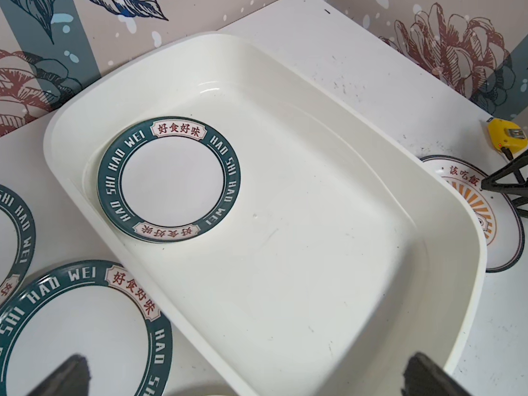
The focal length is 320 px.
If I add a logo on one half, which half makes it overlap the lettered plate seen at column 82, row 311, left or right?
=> Left.
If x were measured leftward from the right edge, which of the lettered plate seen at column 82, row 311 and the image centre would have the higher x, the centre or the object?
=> The object.
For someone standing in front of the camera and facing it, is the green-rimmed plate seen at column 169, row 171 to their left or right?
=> Right.
